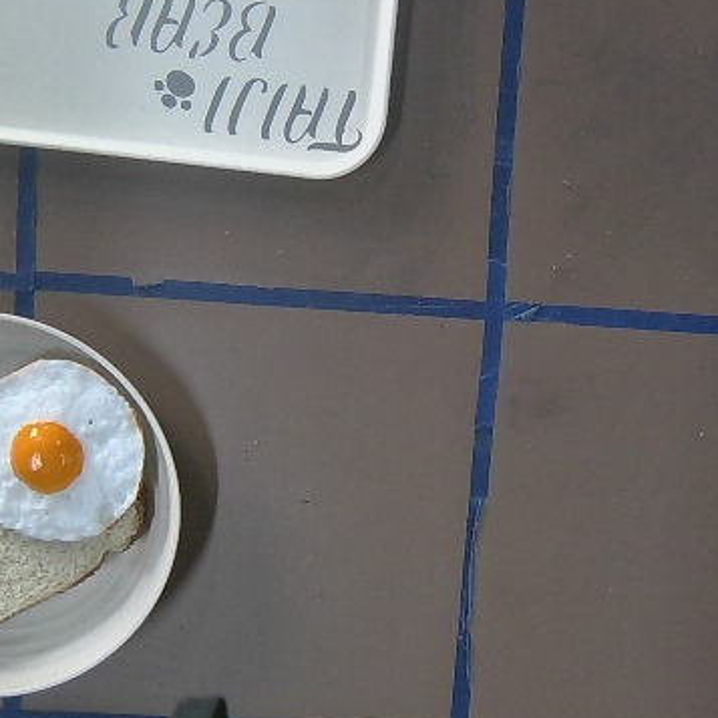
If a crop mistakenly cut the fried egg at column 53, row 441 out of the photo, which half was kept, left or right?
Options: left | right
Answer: right
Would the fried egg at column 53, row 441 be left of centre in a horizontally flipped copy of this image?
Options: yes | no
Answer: no
